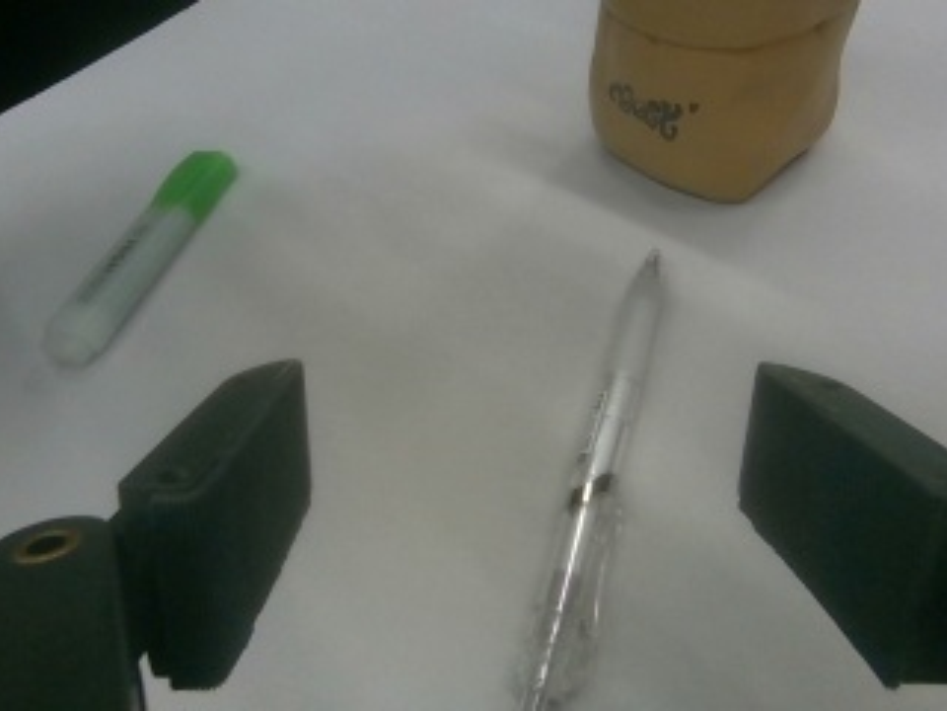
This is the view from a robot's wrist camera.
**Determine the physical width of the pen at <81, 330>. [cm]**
~2.3 centimeters

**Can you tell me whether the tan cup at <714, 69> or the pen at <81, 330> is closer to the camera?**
The tan cup

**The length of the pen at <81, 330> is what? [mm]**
~121 millimeters

